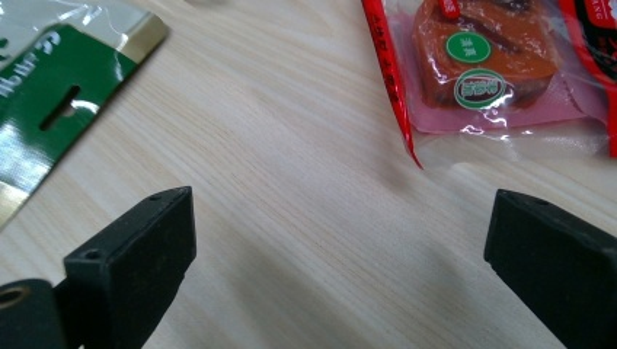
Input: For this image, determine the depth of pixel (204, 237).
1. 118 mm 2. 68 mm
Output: 1
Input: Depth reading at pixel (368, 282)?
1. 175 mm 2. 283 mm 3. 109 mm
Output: 3
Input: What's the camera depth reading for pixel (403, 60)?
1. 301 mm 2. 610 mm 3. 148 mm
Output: 3
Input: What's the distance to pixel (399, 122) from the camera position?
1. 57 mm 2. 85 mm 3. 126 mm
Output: 3
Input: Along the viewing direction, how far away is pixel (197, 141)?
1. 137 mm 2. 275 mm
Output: 1
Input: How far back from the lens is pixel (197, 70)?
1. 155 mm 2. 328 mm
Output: 1
